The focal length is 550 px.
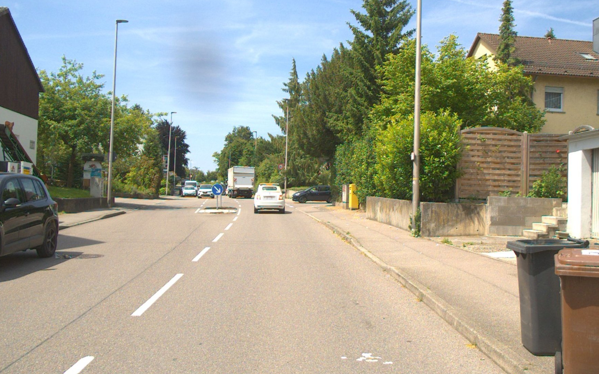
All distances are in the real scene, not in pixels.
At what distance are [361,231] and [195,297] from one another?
9.27 metres

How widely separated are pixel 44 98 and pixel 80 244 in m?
23.3

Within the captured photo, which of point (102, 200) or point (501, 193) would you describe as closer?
point (501, 193)

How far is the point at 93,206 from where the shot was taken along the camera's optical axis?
1087 inches

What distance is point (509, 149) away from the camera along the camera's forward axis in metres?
15.5

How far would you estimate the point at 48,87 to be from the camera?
104 feet

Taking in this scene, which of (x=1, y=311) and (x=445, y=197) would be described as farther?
(x=445, y=197)

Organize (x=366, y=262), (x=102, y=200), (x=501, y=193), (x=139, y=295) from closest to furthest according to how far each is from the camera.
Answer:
(x=139, y=295) < (x=366, y=262) < (x=501, y=193) < (x=102, y=200)

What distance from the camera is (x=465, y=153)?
15.4 m

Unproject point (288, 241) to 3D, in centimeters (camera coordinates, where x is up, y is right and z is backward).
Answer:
(-138, -29, -1456)

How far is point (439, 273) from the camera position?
8742 millimetres

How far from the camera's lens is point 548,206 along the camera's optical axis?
49.0 feet

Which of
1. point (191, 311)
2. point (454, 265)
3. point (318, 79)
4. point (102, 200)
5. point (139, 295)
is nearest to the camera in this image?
point (191, 311)

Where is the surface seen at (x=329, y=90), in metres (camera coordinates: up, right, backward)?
(5.52, 1.78, -33.03)

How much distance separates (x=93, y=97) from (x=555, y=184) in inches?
1056

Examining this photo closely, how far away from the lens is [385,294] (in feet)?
25.2

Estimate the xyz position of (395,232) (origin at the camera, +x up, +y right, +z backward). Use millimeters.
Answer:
(-1242, 2772, -15960)

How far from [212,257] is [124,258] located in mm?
1741

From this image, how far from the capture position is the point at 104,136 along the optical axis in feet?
106

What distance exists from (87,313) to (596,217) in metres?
12.0

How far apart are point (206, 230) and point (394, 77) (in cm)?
863

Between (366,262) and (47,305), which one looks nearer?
(47,305)

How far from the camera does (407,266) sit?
9.38 meters
